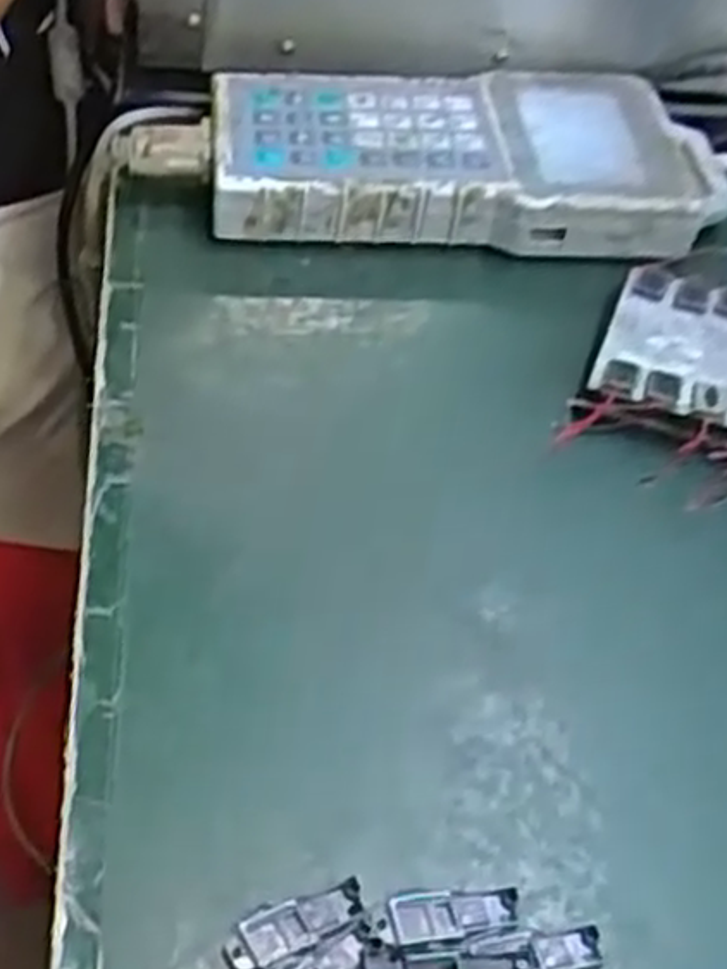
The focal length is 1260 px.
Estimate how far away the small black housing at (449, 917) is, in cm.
33.6
